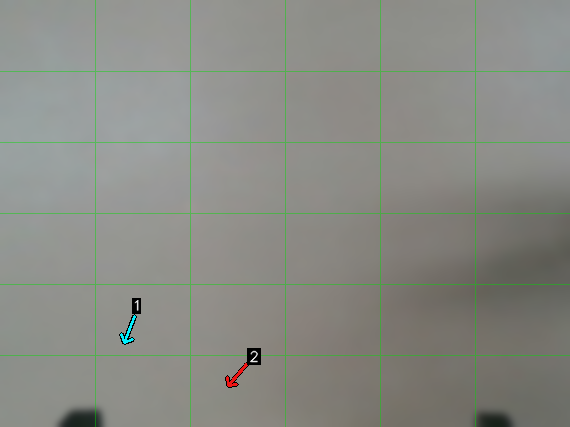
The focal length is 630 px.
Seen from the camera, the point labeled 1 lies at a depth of 25.9 inches.
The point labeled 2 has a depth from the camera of 25.9 inches.
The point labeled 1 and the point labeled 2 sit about 4.6 inches from each other.
